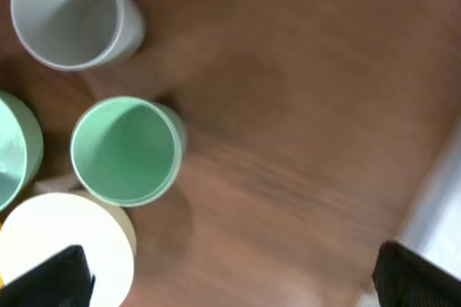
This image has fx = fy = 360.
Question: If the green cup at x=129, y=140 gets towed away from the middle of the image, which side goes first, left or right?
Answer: left

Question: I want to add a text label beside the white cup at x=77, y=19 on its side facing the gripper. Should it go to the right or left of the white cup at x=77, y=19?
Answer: right

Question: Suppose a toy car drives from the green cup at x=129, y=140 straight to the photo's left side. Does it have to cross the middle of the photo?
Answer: no

